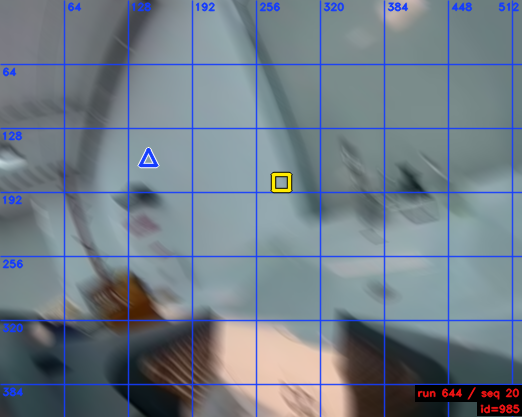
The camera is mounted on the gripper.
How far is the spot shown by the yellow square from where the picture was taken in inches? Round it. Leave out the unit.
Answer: 29
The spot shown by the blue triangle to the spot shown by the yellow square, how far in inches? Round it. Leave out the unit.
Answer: 45
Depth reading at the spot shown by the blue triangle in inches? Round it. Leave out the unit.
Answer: 53
